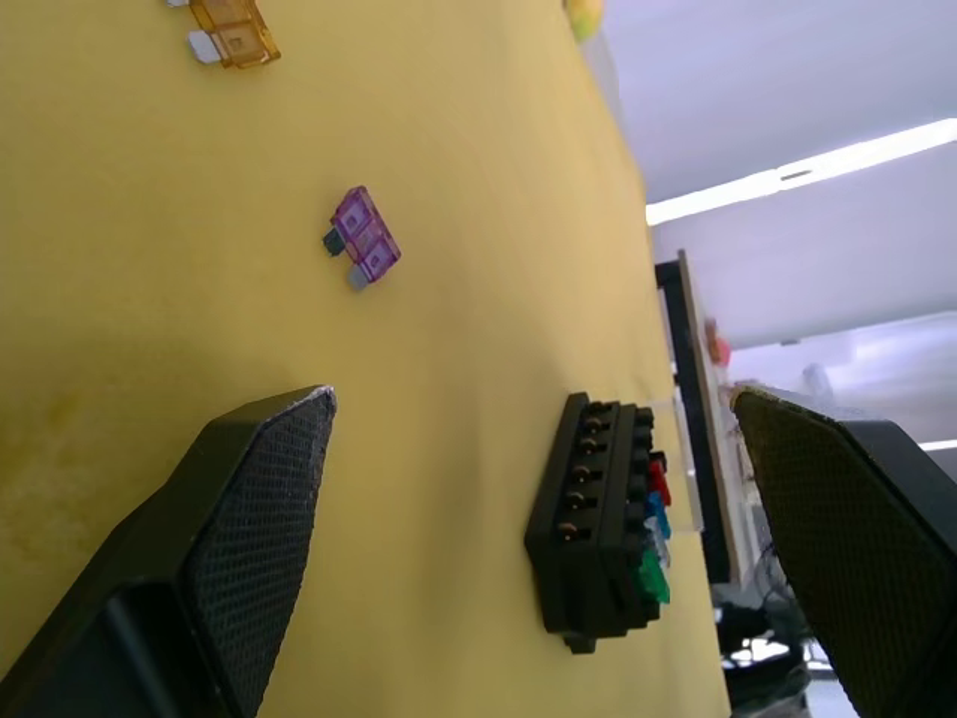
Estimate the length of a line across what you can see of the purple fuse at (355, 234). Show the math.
Actual size ~ 1.7 cm
Endpoints: (340, 206), (379, 278)
Size in the image = sqrt((379 - 340)**2 + (278 - 206)**2) = 82 px
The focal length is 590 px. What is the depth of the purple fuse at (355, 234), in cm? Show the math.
Distance = focal length * actual size / size in the image = 590 * 1.7 / 82 = 12.2 cm
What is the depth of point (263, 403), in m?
0.087
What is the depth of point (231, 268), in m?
0.093
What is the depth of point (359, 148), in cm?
13.7
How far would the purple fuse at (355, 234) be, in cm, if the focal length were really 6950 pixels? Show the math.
Distance = focal length * actual size / size in the image = 6950 * 1.7 / 82 = 144.1 cm
